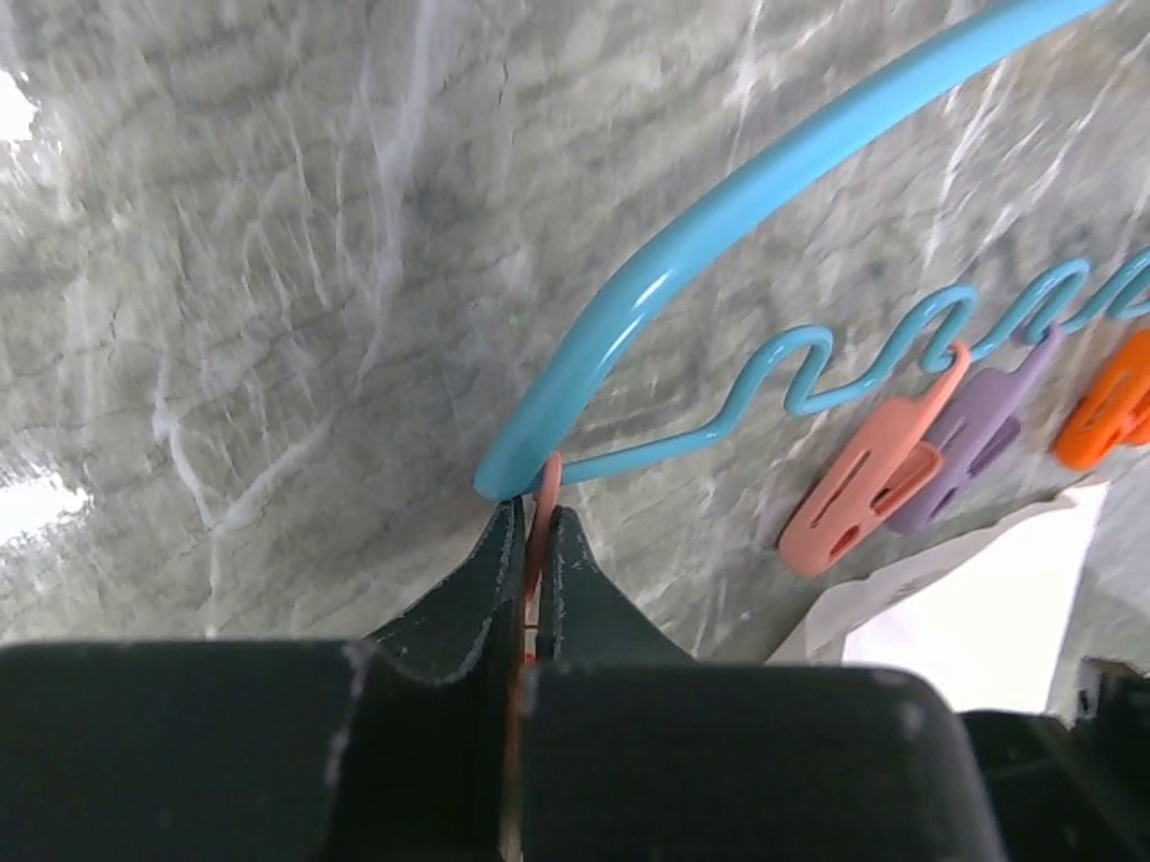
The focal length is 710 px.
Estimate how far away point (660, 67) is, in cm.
14.1
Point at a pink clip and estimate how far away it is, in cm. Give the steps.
Location: (884, 466)
Endpoints: (856, 435), (913, 492)
Apparent size = √((913 - 856)² + (492 - 435)²) = 81 px
Real size ≈ 2.5 cm
Depth = focal length × real size / apparent size = 710 × 2.5 / 81 = 21.9 cm
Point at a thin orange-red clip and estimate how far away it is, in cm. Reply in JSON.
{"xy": [1107, 421], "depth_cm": 26.7}
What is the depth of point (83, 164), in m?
0.103
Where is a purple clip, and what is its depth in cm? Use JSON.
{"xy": [976, 430], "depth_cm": 22.2}
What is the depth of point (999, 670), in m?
0.333
